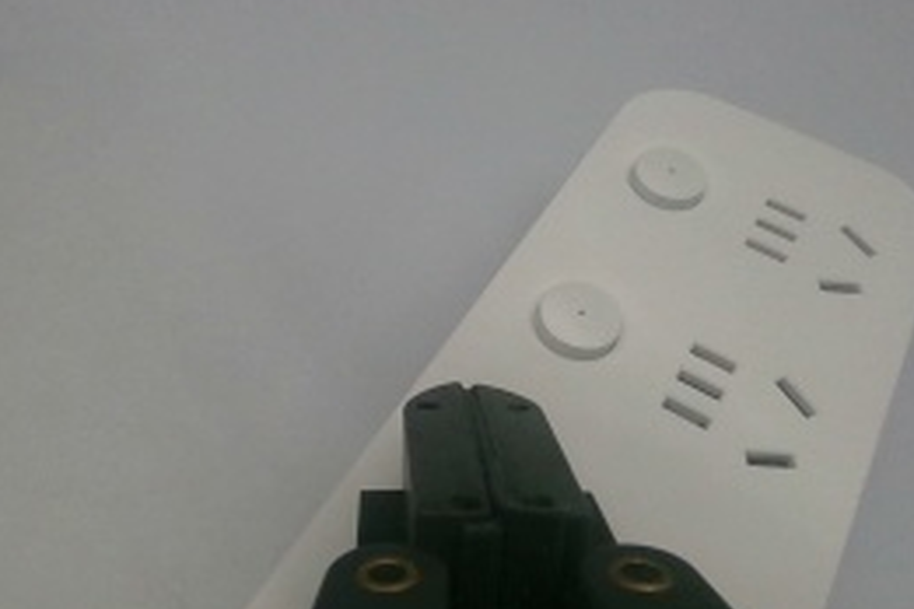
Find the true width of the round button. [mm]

About 15 mm

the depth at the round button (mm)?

About 127 mm

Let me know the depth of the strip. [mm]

About 128 mm

